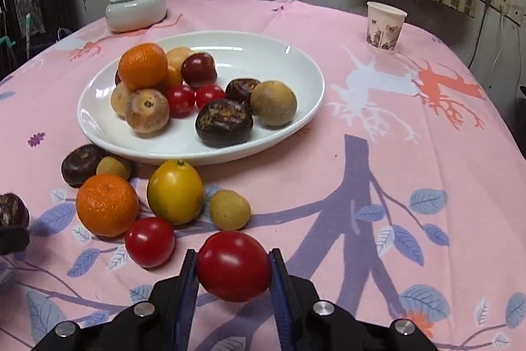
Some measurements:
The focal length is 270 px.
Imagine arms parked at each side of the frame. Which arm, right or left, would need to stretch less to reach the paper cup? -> Right.
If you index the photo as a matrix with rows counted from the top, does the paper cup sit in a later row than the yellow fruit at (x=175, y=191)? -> No.
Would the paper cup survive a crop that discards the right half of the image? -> No.
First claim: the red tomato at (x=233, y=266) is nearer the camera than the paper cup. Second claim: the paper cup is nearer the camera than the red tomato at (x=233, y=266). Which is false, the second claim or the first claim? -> The second claim.
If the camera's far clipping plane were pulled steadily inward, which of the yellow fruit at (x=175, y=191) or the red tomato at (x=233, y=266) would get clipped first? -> The yellow fruit.
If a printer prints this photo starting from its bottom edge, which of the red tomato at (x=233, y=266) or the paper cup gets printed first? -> The red tomato.
